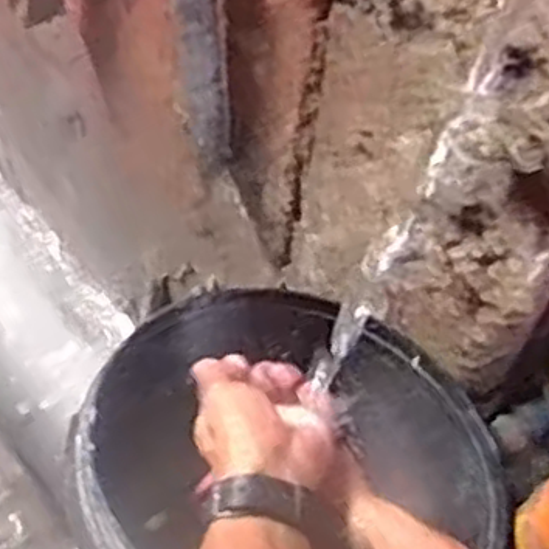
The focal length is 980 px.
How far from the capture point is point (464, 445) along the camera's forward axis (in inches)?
28.85

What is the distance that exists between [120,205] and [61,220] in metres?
0.239

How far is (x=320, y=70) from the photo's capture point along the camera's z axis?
2.427 feet

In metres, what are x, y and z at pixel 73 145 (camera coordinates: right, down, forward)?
(-0.257, -0.165, 1.264)

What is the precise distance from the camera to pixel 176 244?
3.738 feet

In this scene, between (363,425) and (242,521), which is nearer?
(242,521)

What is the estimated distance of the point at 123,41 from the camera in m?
0.980

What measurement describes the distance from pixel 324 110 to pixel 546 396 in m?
0.275

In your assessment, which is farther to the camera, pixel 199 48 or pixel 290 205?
pixel 290 205

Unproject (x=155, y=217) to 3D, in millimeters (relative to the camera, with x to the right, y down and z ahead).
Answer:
(-140, -66, 1158)

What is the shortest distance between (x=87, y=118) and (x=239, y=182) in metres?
0.336

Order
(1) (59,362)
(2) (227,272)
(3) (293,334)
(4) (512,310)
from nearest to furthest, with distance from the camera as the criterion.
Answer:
(4) (512,310) → (3) (293,334) → (2) (227,272) → (1) (59,362)

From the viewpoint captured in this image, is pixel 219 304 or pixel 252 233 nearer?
pixel 219 304

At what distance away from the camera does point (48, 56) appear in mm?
1170

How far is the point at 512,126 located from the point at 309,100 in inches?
8.52

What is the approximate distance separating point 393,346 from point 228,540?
0.968 feet

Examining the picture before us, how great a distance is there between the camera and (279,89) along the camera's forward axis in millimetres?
796

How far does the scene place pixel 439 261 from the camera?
28.23 inches

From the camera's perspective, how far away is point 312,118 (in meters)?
0.784

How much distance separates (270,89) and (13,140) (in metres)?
0.716

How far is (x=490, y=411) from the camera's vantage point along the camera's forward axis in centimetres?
76.6

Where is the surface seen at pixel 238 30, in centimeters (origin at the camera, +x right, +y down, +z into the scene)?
(-2.9, -19.4, 79.7)

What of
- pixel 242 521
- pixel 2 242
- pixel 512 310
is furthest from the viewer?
pixel 2 242
